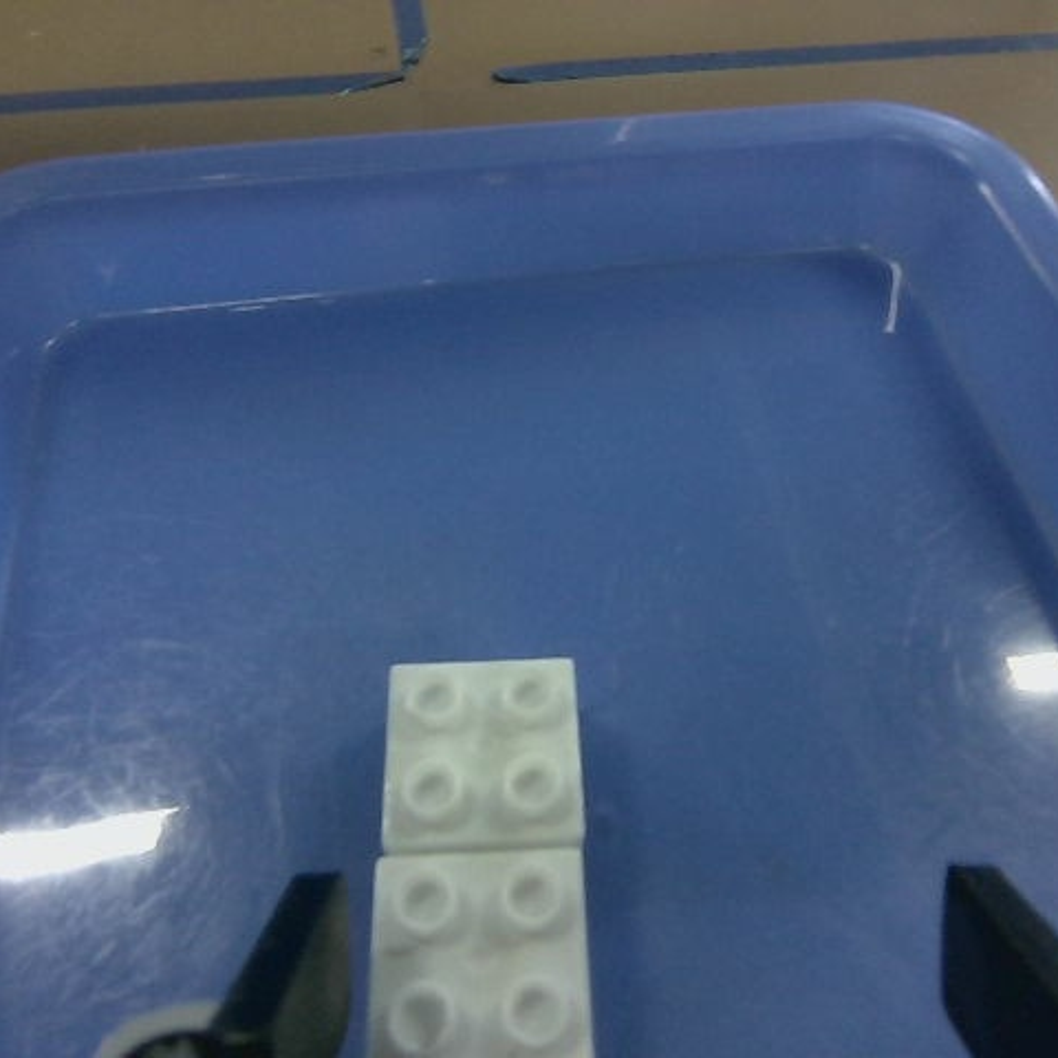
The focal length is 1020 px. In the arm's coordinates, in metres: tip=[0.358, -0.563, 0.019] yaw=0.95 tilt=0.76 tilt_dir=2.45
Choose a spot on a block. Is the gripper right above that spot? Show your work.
Block: at (483, 732)
Spot straight below the gripper: (631, 938)
Error right in the image ≈ -0.026 m
Error up in the image ≈ 0.028 m
Image right, in the arm's axes = (cos(yaw), sin(yaw)) = (cos(0.95), sin(0.95)) = (0.582, 0.813)
Image up, in the arm's axes = (-sin(yaw), cos(yaw)) = (-0.813, 0.582)
Move = error right × image right + error up × image up = -0.026 × (0.582, 0.813) + 0.028 × (-0.813, 0.582) = (-0.038, -0.005) m
Goal = tip + move = (0.358, -0.563) + (-0.038, -0.005) = (0.320, -0.568) m
Length of the move = √((-0.038)² + (-0.005)²) = 0.038 m
Lined up (within 0.02 m)? 0.038 ≥ 0.02, so no
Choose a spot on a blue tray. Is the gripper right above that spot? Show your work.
Blue tray: at (768, 413)
Spot straight below the gripper: (631, 938)
Error right in the image ≈ 0.037 m
Error up in the image ≈ 0.118 m
Image right, in the arm's axes = (cos(yaw), sin(yaw)) = (cos(0.95), sin(0.95)) = (0.582, 0.813)
Image up, in the arm's axes = (-sin(yaw), cos(yaw)) = (-0.813, 0.582)
Move = error right × image right + error up × image up = 0.037 × (0.582, 0.813) + 0.118 × (-0.813, 0.582) = (-0.074, 0.099) m
Goal = tip + move = (0.358, -0.563) + (-0.074, 0.099) = (0.284, -0.464) m
Length of the move = √((-0.074)² + 0.099²) = 0.124 m
Lined up (within 0.02 m)? 0.124 ≥ 0.02, so no
